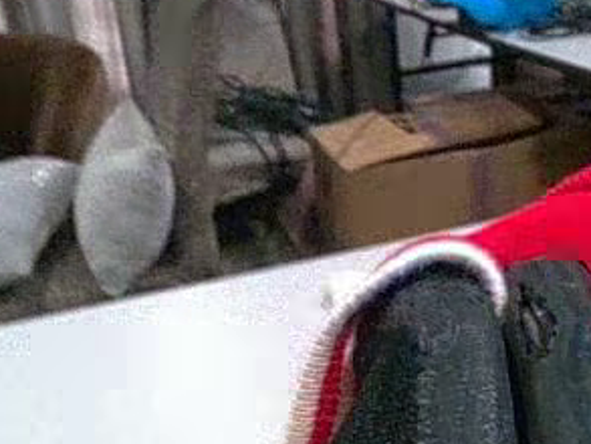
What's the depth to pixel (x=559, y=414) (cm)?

Approximately 6.5 cm.

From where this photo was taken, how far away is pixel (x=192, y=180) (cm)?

Its depth is about 128.7 cm.

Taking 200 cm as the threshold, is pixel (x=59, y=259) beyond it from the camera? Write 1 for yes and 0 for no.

0

